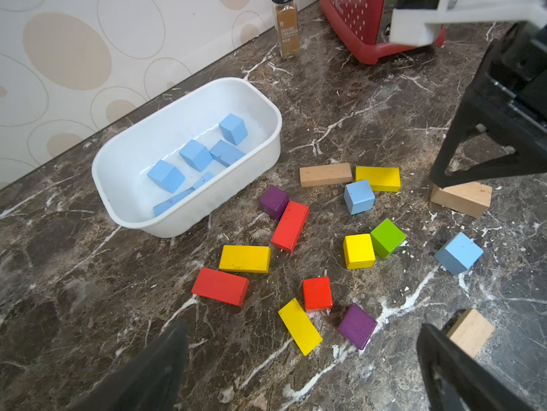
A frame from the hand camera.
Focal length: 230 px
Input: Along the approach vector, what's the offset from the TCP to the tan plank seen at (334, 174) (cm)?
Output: Along the gripper's pointing direction, the tan plank seen at (334, 174) lies ahead of the fingertips by 25 cm.
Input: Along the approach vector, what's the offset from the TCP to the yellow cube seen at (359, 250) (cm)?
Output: Along the gripper's pointing direction, the yellow cube seen at (359, 250) lies ahead of the fingertips by 15 cm.
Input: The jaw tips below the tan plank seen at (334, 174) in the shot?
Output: Yes.
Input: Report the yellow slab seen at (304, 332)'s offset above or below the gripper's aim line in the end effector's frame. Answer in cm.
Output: The TCP, moving up or down in the gripper's frame to center on the yellow slab seen at (304, 332), needs to go 14 cm down.
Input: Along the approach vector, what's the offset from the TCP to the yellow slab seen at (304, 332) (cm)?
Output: Along the gripper's pointing direction, the yellow slab seen at (304, 332) lies ahead of the fingertips by 10 cm.
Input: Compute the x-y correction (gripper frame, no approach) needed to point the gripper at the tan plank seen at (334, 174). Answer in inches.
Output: Aligning the claw with the tan plank seen at (334, 174) in the end effector's frame takes 2 in right and 1 in down.
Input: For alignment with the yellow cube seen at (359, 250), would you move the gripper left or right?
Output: The yellow cube seen at (359, 250) lies to the gripper's right.
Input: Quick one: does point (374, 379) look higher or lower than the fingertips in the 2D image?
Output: Point (374, 379) is lower in the 2D image.
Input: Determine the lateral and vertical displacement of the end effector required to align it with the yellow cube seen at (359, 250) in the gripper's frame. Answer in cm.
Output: The alignment correction needed for the yellow cube seen at (359, 250) in gripper coordinates is 6 cm right and 8 cm down.
